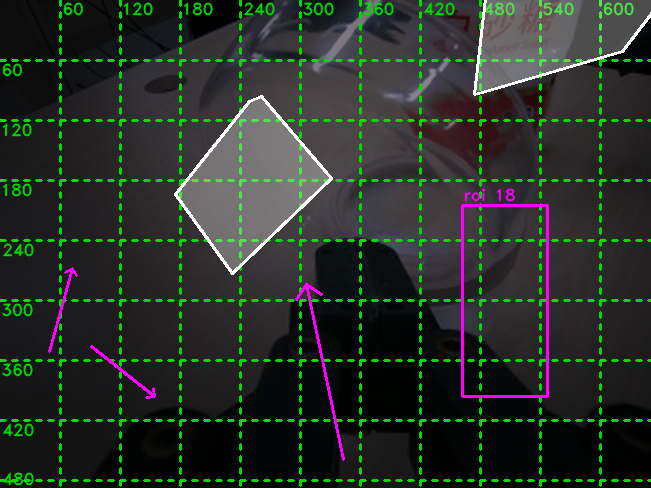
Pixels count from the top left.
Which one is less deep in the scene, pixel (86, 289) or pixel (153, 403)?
pixel (153, 403)
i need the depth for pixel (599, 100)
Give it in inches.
15.8 inches
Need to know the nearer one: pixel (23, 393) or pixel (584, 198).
pixel (23, 393)
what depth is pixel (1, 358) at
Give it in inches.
9.6 inches
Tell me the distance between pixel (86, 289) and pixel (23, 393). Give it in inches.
2.8 inches
